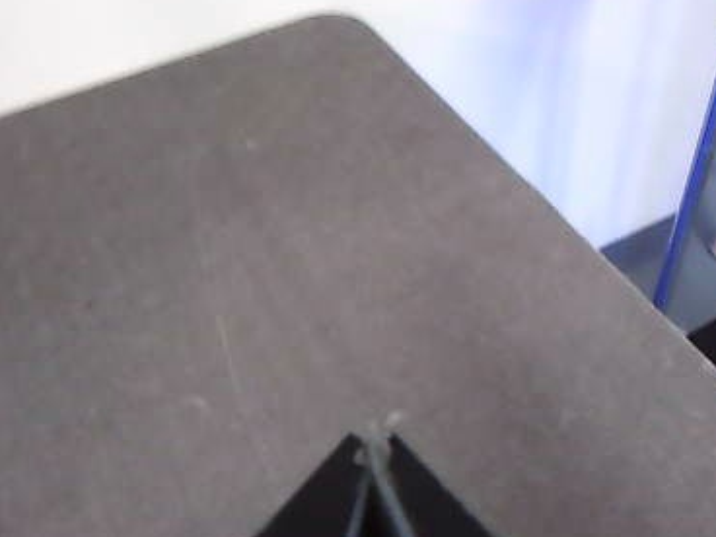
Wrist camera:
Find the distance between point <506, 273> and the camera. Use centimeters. About 68.7 cm
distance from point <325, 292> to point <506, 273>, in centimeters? About 14.3 cm
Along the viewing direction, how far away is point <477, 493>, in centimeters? About 56.4 cm
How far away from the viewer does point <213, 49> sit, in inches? About 35.6 in
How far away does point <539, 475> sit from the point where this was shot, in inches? About 22.3 in
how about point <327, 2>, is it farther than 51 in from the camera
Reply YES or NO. NO
